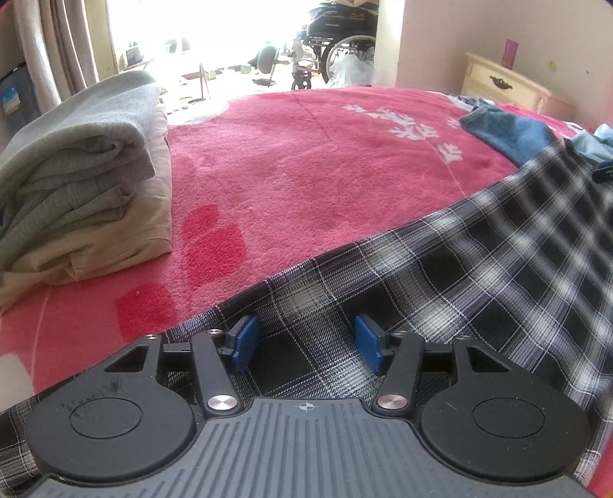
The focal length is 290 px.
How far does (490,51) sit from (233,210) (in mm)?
1771

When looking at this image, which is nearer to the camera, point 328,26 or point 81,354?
point 81,354

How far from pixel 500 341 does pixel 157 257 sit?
0.236 metres

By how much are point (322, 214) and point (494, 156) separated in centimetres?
27.7

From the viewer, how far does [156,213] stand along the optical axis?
0.623 feet

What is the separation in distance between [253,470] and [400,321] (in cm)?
13.0

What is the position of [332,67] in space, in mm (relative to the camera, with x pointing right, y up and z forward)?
(152, 1156, 1527)

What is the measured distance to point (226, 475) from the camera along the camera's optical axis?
4.0cm

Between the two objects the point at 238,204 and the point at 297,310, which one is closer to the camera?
the point at 297,310

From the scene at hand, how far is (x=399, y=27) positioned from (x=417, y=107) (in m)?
1.213

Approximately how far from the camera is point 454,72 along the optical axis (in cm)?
121.2

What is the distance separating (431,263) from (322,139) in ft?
0.633

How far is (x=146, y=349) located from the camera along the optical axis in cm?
8.1

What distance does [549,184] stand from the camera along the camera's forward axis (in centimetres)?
24.1

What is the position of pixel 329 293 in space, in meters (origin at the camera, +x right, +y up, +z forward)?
(0.012, -0.024, 0.161)

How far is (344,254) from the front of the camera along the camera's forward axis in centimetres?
17.9

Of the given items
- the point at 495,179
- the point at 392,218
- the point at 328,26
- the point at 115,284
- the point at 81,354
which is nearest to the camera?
the point at 81,354

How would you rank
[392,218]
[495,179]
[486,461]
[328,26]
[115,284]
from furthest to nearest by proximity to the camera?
[328,26] → [495,179] → [392,218] → [115,284] → [486,461]

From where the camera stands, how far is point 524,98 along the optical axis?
0.874 meters

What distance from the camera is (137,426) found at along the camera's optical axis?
0.048m

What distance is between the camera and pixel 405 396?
0.063m

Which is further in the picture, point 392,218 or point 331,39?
point 331,39

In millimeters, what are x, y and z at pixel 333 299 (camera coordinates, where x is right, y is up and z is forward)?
(14, -27, 159)
